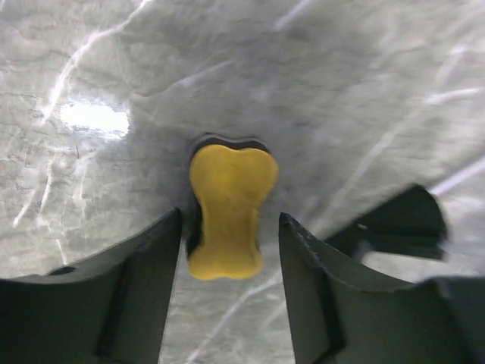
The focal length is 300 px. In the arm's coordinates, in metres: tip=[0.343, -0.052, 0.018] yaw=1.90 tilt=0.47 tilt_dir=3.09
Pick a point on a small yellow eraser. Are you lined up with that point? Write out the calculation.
Small yellow eraser: pixel (229, 202)
Going straight down, the gripper lands at: (229, 219)
Error right in the picture ≈ -0.002 m
Error up in the picture ≈ 0.016 m
Picture right, in the arm's axes = (cos(yaw), sin(yaw)) = (cos(1.90), sin(1.90)) = (-0.323, 0.946)
Picture up, in the arm's axes = (-sin(yaw), cos(yaw)) = (-0.946, -0.323)
Move = error right * picture right + error up * picture up = -0.002 * (-0.323, 0.946) + 0.016 * (-0.946, -0.323) = (-0.014, -0.007) m
New position = tip + move = (0.343, -0.052) + (-0.014, -0.007) = (0.329, -0.059) m
Distance to move = sqrt((-0.014)^2 + (-0.007)^2) = 0.016 m
Lined up (within 0.02 m)? 0.016 < 0.02, so yes
